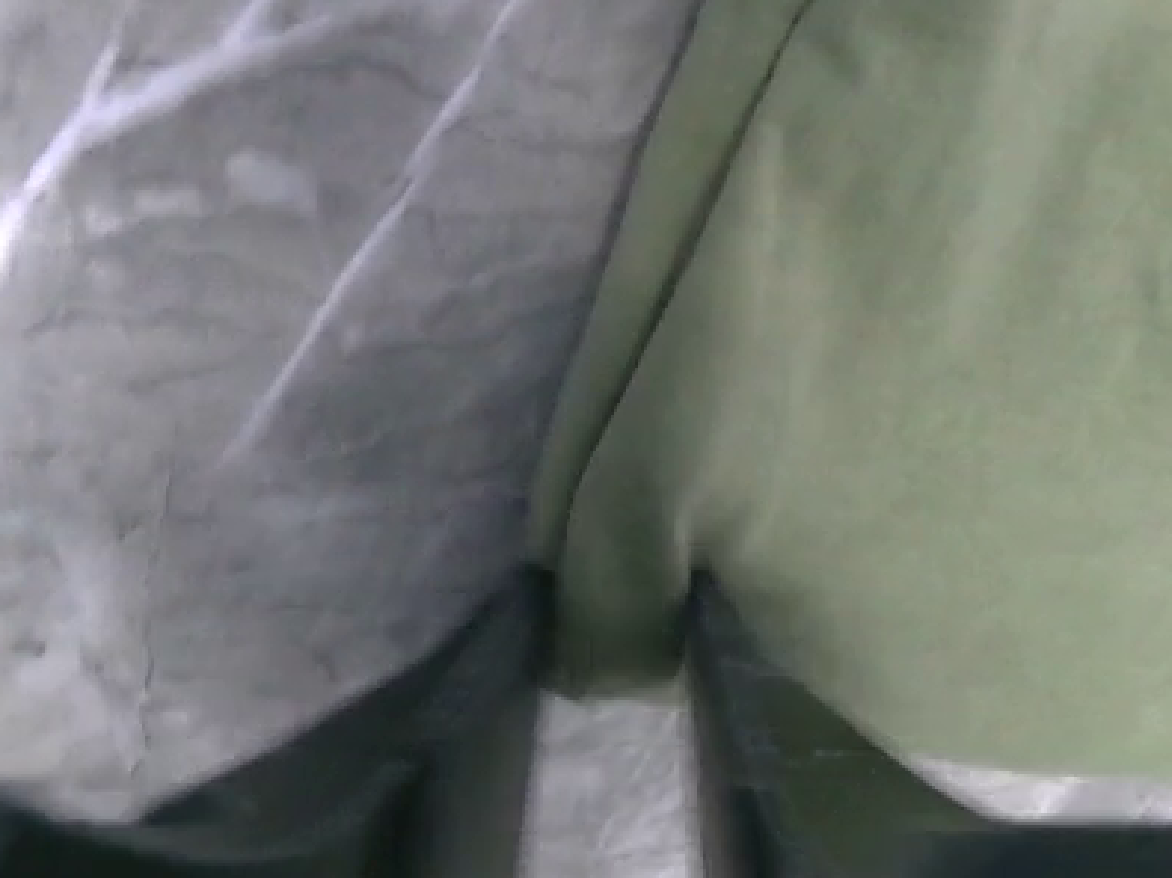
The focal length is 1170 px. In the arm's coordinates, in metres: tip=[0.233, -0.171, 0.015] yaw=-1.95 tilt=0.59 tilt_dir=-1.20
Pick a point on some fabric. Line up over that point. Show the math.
Fabric: pixel (1099, 330)
Where the gripper would land: (611, 596)
Gap right in the picture ≈ 0.069 m
Gap up in the picture ≈ 0.027 m
Picture right, in the arm's axes = (cos(yaw), sin(yaw)) = (cos(-1.95), sin(-1.95)) = (-0.370, -0.929)
Picture up, in the arm's axes = (-sin(yaw), cos(yaw)) = (0.929, -0.370)
Move = gap right * picture right + gap up * picture up = 0.069 * (-0.370, -0.929) + 0.027 * (0.929, -0.370) = (0.000, -0.074) m
New position = tip + move = (0.233, -0.171) + (0.000, -0.074) = (0.233, -0.245) m
Distance to move = sqrt(0.000^2 + (-0.074)^2) = 0.074 m
Lined up to begin with (within 0.02 m)? 0.074 >= 0.02, so no
